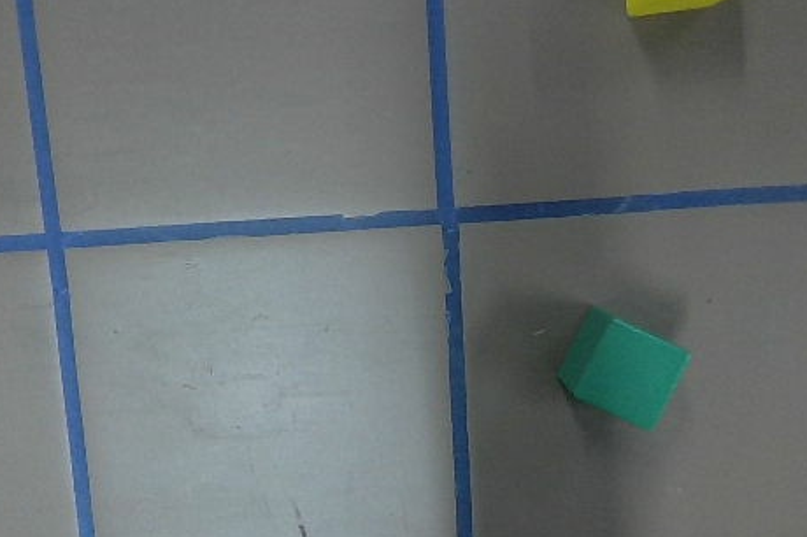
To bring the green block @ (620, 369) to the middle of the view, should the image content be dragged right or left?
left
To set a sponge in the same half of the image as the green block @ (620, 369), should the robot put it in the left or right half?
right
